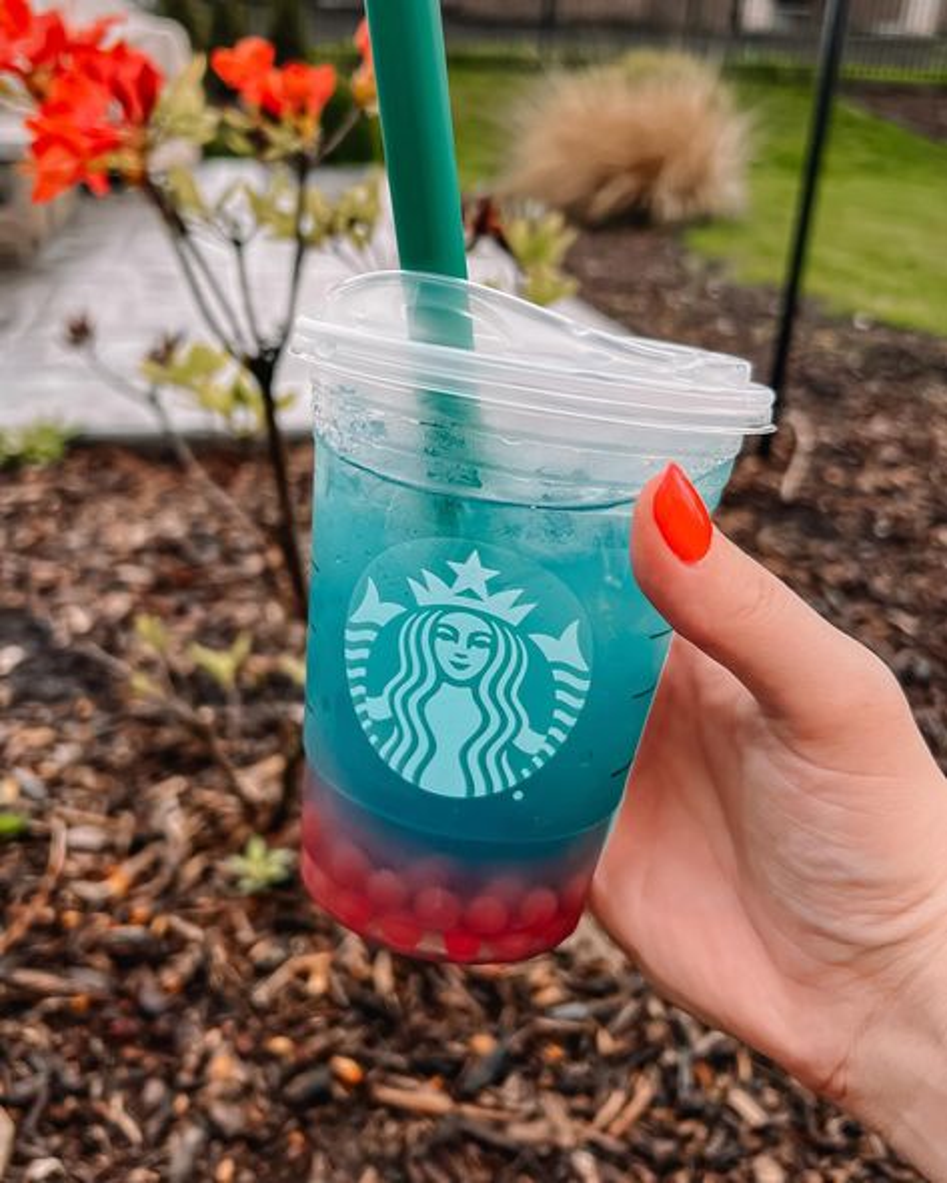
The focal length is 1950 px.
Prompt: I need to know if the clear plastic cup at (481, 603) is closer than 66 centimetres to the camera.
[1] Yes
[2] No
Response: 1

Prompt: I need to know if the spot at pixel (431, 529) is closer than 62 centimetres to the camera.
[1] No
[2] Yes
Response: 2

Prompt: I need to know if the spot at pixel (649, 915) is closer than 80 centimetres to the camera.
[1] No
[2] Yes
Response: 2

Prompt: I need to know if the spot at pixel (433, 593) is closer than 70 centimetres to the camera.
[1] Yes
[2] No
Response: 1

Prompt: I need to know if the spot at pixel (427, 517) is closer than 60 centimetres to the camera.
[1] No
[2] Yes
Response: 2

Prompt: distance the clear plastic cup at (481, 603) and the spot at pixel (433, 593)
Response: 0.010 metres

